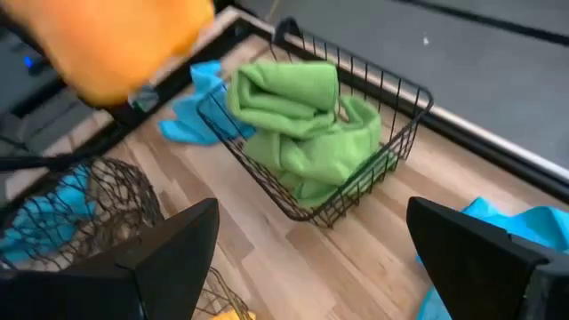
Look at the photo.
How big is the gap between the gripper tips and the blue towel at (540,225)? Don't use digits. Three hundred forty-five millimetres
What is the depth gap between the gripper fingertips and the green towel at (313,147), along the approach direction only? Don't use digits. Two hundred seventy-nine millimetres
